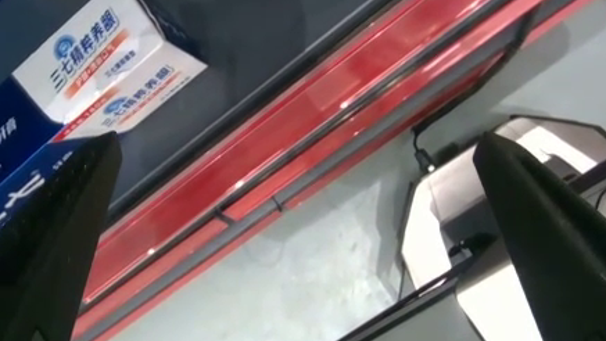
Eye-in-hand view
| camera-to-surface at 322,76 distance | 0.248 meters |
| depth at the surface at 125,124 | 0.240 meters |
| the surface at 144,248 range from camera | 0.285 meters |
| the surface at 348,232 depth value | 1.138 meters |
